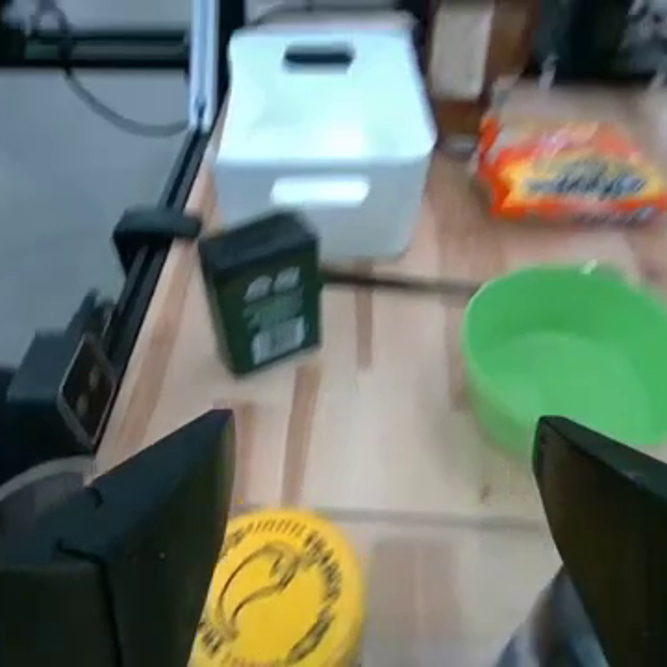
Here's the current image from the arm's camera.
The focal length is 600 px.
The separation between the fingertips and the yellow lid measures 0.065m.
